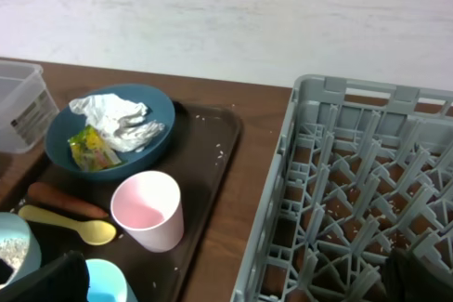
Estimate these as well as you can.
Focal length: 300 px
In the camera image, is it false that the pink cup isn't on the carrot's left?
no
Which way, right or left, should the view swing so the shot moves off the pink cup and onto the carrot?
left
